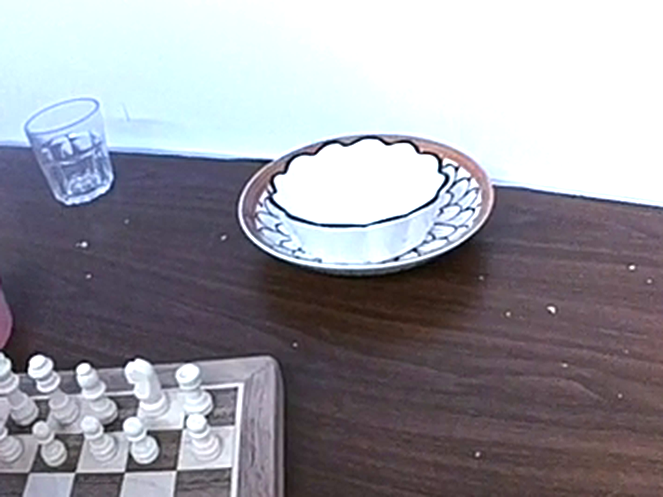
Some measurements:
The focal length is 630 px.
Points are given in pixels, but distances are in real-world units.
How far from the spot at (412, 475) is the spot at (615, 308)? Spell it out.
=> twenty centimetres
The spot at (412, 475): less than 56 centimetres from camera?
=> yes
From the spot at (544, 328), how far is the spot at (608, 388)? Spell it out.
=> seven centimetres
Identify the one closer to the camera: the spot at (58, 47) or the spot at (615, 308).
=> the spot at (615, 308)
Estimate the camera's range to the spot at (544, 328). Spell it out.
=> forty-two centimetres
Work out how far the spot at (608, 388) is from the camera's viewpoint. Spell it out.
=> thirty-seven centimetres
